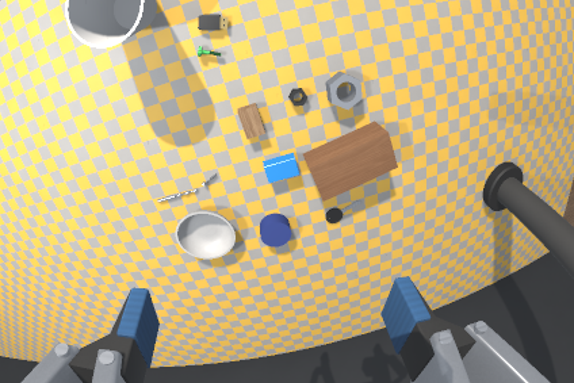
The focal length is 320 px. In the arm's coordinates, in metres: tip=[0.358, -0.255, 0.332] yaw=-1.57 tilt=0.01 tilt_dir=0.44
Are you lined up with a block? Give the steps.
Block: at (251, 121)
Spot straight below the gripper: (250, 101)
Offset right in the picture: about -0.001 m
Offset up in the picture: about -0.021 m
Picture right, in the arm's axes = (cos(yaw), sin(yaw)) = (cos(-1.57), sin(-1.57)) = (0.001, -1.000)
Picture up, in the arm's axes = (-sin(yaw), cos(yaw)) = (1.000, 0.001)
Move = offset right * picture right + offset up * picture up = -0.001 * (0.001, -1.000) + (-0.021) * (1.000, 0.001) = (-0.021, 0.001) m
Goal = tip + move = (0.358, -0.255) + (-0.021, 0.001) = (0.337, -0.254) m
Length of the move = sqrt((-0.021)^2 + 0.001^2) = 0.021 m
Lined up (within 0.02 m)? 0.021 >= 0.02, so no
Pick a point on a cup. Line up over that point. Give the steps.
Cup: at (108, 6)
Spot straight below the gripper: (250, 101)
Offset right in the picture: about -0.160 m
Offset up in the picture: about 0.126 m
Picture right, in the arm's axes = (cos(yaw), sin(yaw)) = (cos(-1.57), sin(-1.57)) = (0.001, -1.000)
Picture up, in the arm's axes = (-sin(yaw), cos(yaw)) = (1.000, 0.001)
Move = offset right * picture right + offset up * picture up = -0.160 * (0.001, -1.000) + 0.126 * (1.000, 0.001) = (0.126, 0.160) m
Goal = tip + move = (0.358, -0.255) + (0.126, 0.160) = (0.484, -0.095) m
Length of the move = sqrt(0.126^2 + 0.160^2) = 0.204 m
Lined up already (within 0.02 m)? 0.204 >= 0.02, so no
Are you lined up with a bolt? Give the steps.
Bolt: at (206, 52)
Spot straight below the gripper: (250, 101)
Offset right in the picture: about -0.050 m
Offset up in the picture: about 0.061 m
Picture right, in the arm's axes = (cos(yaw), sin(yaw)) = (cos(-1.57), sin(-1.57)) = (0.001, -1.000)
Picture up, in the arm's axes = (-sin(yaw), cos(yaw)) = (1.000, 0.001)
Move = offset right * picture right + offset up * picture up = -0.050 * (0.001, -1.000) + 0.061 * (1.000, 0.001) = (0.061, 0.050) m
Goal = tip + move = (0.358, -0.255) + (0.061, 0.050) = (0.419, -0.205) m
Length of the move = sqrt(0.061^2 + 0.050^2) = 0.079 m
Lined up (within 0.02 m)? 0.079 >= 0.02, so no
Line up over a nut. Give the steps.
Nut: at (298, 91)
Spot straight below the gripper: (250, 101)
Offset right in the picture: about 0.055 m
Offset up in the picture: about 0.013 m
Picture right, in the arm's axes = (cos(yaw), sin(yaw)) = (cos(-1.57), sin(-1.57)) = (0.001, -1.000)
Picture up, in the arm's axes = (-sin(yaw), cos(yaw)) = (1.000, 0.001)
Move = offset right * picture right + offset up * picture up = 0.055 * (0.001, -1.000) + 0.013 * (1.000, 0.001) = (0.013, -0.055) m
Goal = tip + move = (0.358, -0.255) + (0.013, -0.055) = (0.371, -0.310) m
Length of the move = sqrt(0.013^2 + (-0.055)^2) = 0.057 m
Lined up already (within 0.02 m)? 0.057 >= 0.02, so no
